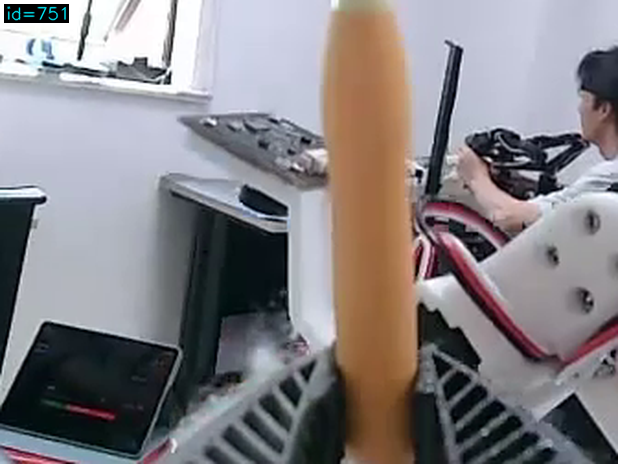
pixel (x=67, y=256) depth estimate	7.0 feet
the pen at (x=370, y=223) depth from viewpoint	0.4 feet
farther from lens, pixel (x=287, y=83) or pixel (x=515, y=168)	pixel (x=287, y=83)
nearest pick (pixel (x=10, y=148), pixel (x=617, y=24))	pixel (x=10, y=148)
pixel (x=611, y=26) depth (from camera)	8.2 feet
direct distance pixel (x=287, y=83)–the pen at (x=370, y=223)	7.6 feet
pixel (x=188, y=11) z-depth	7.4 feet
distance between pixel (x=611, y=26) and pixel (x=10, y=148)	5.8 feet
